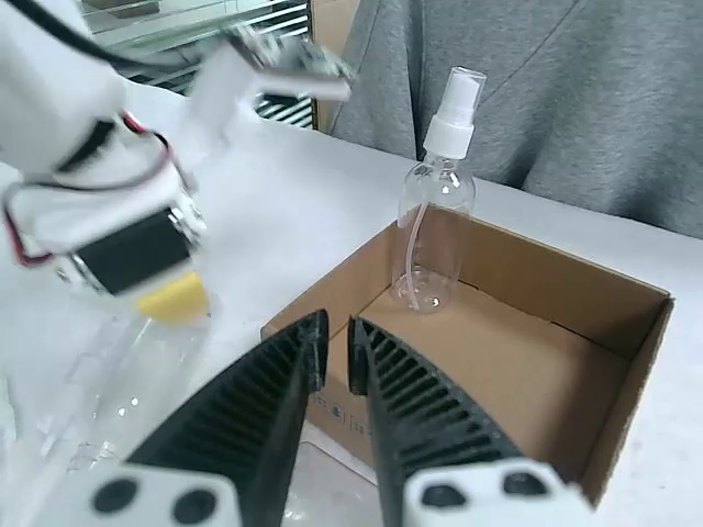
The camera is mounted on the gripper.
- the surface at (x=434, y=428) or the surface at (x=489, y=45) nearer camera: the surface at (x=434, y=428)
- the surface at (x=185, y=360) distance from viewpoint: 29.8 cm
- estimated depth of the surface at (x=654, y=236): 45.4 cm
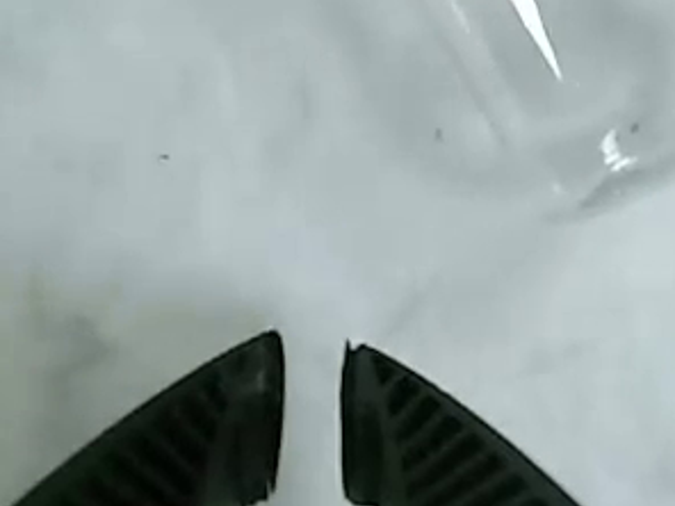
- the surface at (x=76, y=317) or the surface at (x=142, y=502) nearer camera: the surface at (x=142, y=502)
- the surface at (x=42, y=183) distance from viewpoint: 13.8 cm
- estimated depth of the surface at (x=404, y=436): 11.6 cm
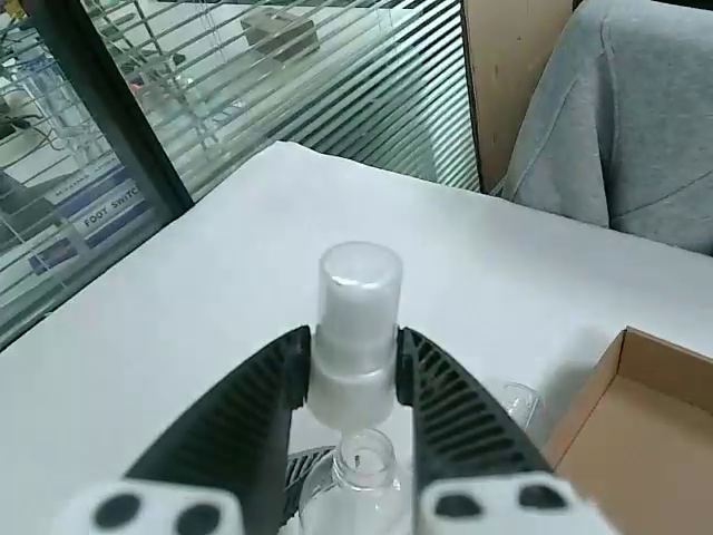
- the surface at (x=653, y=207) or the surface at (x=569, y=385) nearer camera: the surface at (x=569, y=385)
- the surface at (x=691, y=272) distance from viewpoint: 45.6 cm
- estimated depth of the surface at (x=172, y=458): 8.4 cm
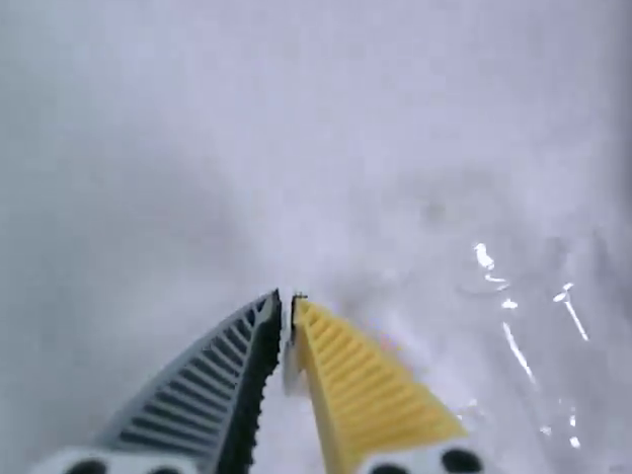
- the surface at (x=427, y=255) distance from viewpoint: 14.7 cm
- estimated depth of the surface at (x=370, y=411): 8.8 cm
